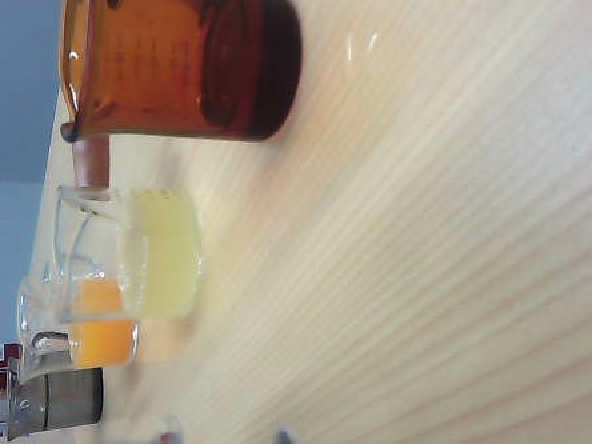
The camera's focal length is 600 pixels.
Query: Check if the spot at (580, 274) is closer to camera than the spot at (19, 215). Yes or no?
Result: Yes.
Query: What depth would a depth sensor at the camera report for the spot at (424, 30)? In mm, please. Roughly is fine. Write numbers in words.
Result: One hundred thirty-two millimetres.
Query: How far from the camera would you say the spot at (482, 194) is? In mm, please. Roughly is fine. Write numbers in words.
Result: One hundred seventeen millimetres.
Query: I'd like the distance from the camera to the spot at (314, 331). In mm, please. Roughly is fine. Write numbers in words.
Result: One hundred seventy-five millimetres.
Query: Find the distance between the spot at (122, 442) and the camera. In mm, please. Roughly is fine. Write numbers in words.
Result: Three hundred ninety-four millimetres.
Query: depth from camera for the spot at (118, 199)
In mm, please. Roughly is fine. Write numbers in words.
Result: Two hundred sixty-three millimetres.
Query: Between the spot at (122, 442) and the spot at (118, 199), how far is it? In mm, please. Roughly is fine. Write numbers in words.
Result: Two hundred four millimetres.
Query: Measure the spot at (482, 194) to the spot at (424, 30), straight line. In mm, please. Roughly is fine. Write numbers in words.
Result: Forty millimetres.
